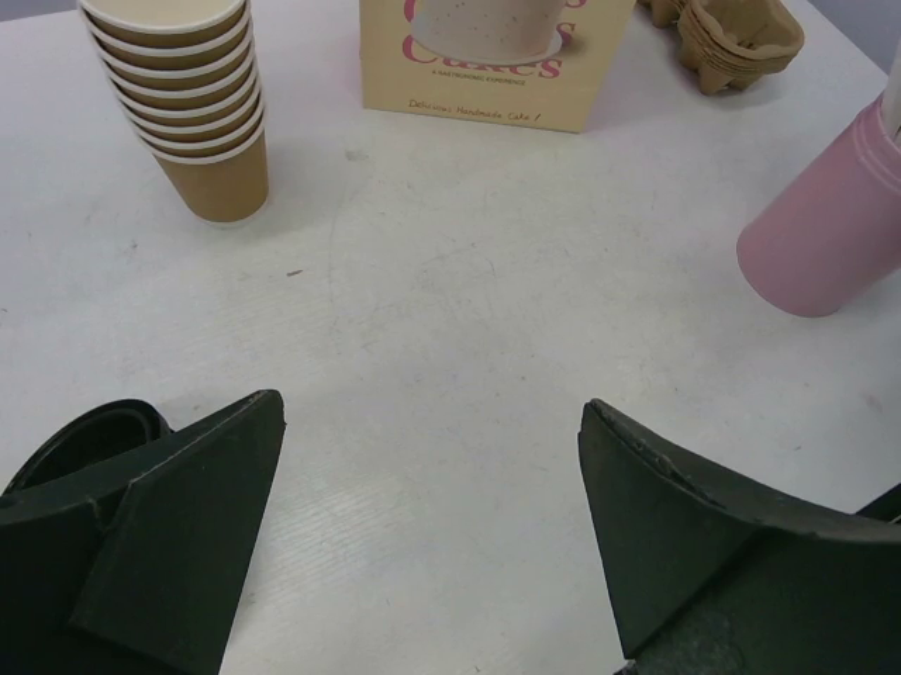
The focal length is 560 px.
I need the approach-axis distance from the fingertips to the pink cup located at (824, 242). Use a full sentence.
=> Looking down the gripper's axis, the fingertips are behind the pink cup located at (824, 242) by 240mm.
In the left-right direction, how far is the pink cup located at (824, 242) from the fingers? Use a full sentence.
=> The side offset from the fingertips to the pink cup located at (824, 242) works out to 283mm to the right.
